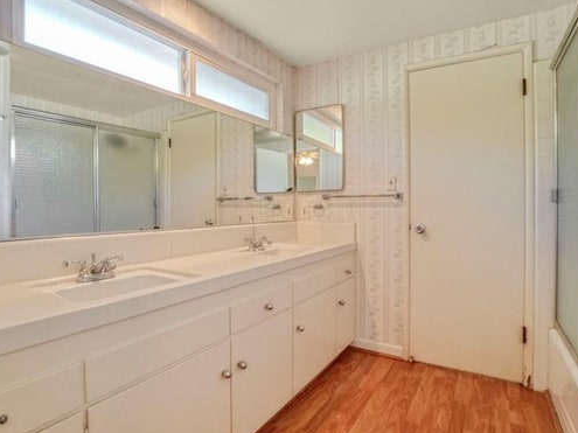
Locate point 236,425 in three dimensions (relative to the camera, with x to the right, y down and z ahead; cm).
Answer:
(-22, 86, 136)

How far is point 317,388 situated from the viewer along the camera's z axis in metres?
2.03

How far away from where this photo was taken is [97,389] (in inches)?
35.0

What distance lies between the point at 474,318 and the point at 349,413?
1067 mm

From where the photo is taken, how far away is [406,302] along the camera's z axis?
2.40 m

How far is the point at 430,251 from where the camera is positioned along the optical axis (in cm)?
233

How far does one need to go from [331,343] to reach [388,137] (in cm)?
151

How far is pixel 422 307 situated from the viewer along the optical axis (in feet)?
7.78

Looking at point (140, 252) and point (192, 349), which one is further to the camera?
point (140, 252)

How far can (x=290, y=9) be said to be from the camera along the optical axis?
1947mm

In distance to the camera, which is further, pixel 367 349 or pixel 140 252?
pixel 367 349

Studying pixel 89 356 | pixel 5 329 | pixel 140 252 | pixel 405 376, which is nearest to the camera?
pixel 5 329

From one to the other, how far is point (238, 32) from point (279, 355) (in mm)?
2010

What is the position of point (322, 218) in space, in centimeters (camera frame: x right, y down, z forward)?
(27, 2, 272)

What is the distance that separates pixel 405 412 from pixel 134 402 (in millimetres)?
1461

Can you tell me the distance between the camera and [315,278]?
6.50ft

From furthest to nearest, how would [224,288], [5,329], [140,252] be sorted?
[140,252]
[224,288]
[5,329]

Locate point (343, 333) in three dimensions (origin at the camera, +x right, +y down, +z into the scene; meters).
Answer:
(0.39, 0.83, 2.37)

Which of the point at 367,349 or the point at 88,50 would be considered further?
the point at 367,349

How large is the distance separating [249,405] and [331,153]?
1.88 meters

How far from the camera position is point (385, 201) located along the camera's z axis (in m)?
2.46

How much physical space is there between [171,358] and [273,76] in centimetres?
215

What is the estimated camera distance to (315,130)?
8.98ft
